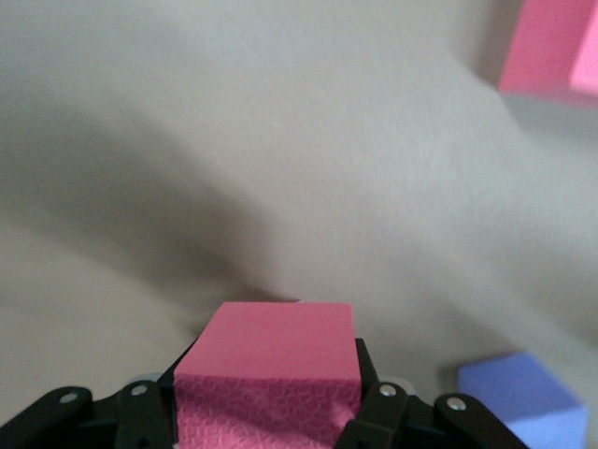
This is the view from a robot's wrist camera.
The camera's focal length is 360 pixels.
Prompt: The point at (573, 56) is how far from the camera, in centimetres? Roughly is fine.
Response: 17 centimetres.

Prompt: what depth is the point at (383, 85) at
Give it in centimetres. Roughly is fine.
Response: 22 centimetres.

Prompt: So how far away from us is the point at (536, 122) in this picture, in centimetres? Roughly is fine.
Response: 24 centimetres.

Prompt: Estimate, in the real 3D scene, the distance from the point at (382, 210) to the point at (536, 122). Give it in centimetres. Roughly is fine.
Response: 12 centimetres.

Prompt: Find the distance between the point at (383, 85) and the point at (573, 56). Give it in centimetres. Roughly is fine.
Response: 9 centimetres.

